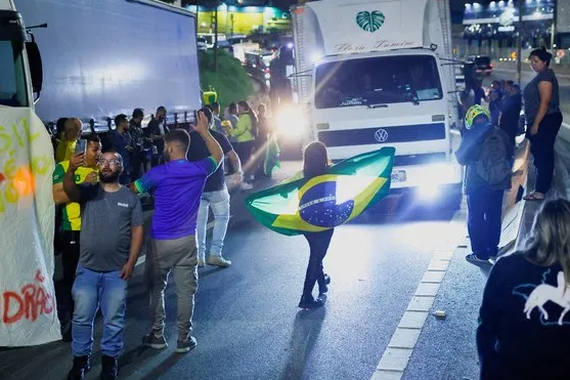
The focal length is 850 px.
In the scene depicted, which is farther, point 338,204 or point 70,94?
point 70,94

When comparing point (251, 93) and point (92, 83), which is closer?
point (92, 83)

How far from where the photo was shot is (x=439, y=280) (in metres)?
9.12

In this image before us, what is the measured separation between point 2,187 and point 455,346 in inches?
148

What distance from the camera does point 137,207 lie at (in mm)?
6533

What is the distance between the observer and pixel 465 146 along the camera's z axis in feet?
31.8

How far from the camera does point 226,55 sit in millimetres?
56963

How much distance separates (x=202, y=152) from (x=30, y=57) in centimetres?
247

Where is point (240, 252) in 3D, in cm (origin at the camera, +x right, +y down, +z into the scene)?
(-57, 81, 1107)

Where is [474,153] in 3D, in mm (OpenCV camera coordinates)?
(2143, -417, 9613)

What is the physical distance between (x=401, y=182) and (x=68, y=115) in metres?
5.63

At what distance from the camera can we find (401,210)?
1378 centimetres

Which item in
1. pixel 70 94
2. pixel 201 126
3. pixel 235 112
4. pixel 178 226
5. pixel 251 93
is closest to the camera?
pixel 178 226

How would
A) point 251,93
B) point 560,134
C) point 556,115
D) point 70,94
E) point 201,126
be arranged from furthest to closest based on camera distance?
point 251,93 → point 560,134 → point 70,94 → point 556,115 → point 201,126

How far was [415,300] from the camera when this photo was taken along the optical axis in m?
8.39

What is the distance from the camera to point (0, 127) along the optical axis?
20.5 feet

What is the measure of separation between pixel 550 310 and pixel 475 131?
20.5 ft

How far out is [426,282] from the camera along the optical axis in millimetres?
9082

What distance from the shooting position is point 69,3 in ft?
47.4

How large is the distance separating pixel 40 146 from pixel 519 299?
3.96 metres

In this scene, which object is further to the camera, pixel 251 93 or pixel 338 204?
pixel 251 93

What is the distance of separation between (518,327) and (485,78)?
64.7 metres

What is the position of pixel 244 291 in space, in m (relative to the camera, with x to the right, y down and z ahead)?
(-0.43, 1.07, 9.01)
